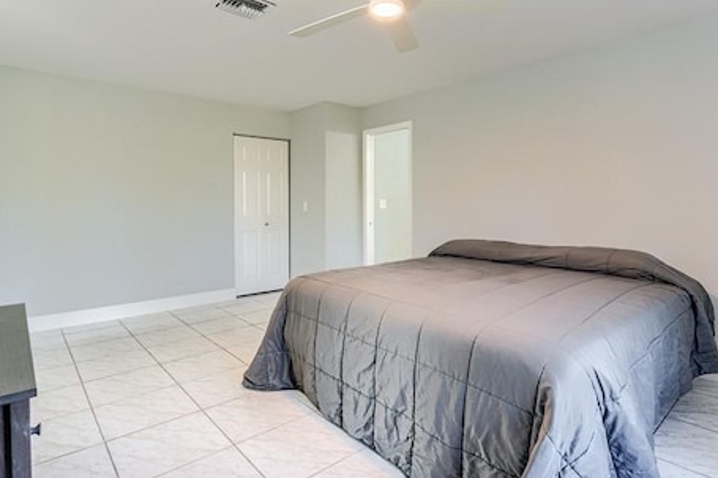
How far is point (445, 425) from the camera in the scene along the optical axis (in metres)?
1.67

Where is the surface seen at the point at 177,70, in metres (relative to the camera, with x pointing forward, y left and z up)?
(3.73, 1.56, 1.48)

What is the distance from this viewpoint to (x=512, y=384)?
1.45 meters

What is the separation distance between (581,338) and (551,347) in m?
0.17

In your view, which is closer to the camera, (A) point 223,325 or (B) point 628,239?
(B) point 628,239

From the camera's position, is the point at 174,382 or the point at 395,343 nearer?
the point at 395,343

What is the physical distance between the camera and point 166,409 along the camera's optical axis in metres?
2.51

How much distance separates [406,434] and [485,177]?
2565 millimetres

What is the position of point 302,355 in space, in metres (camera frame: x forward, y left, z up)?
(2.52, 0.31, -0.65)

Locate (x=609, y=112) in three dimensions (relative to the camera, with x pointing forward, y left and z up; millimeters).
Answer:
(2901, -1841, 927)

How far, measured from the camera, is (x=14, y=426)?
990 millimetres

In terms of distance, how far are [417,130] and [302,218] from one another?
1871 mm

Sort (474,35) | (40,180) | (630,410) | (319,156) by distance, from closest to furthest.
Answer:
(630,410), (474,35), (40,180), (319,156)

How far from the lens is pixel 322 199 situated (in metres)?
5.02

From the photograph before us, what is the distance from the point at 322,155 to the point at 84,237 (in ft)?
8.07

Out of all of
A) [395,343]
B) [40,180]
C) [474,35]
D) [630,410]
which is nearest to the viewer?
[630,410]

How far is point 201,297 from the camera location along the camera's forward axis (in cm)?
493

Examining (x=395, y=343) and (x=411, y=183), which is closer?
(x=395, y=343)

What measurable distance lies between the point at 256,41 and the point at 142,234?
2.49 metres

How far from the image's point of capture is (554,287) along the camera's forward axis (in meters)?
2.20

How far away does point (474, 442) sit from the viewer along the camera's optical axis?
1.56 metres

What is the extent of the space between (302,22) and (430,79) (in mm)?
1626

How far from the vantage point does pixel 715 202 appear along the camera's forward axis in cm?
246
